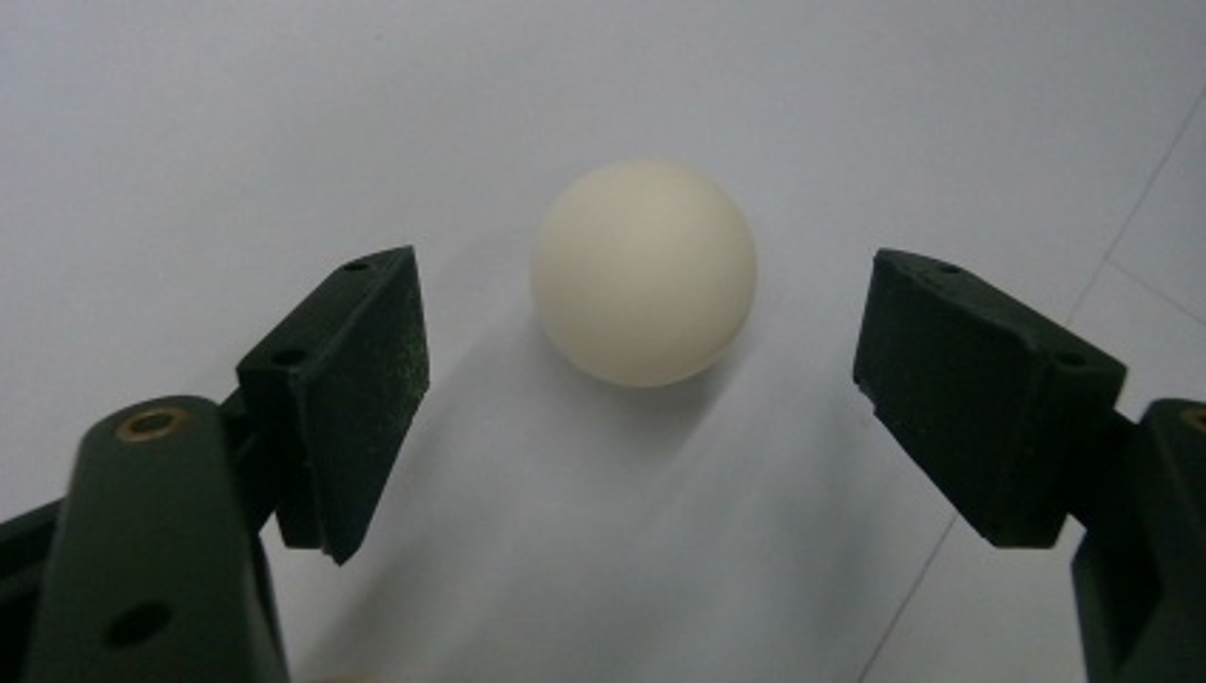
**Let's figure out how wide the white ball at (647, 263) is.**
Approximately 1.5 inches

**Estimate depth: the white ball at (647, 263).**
Approximately 3.7 inches

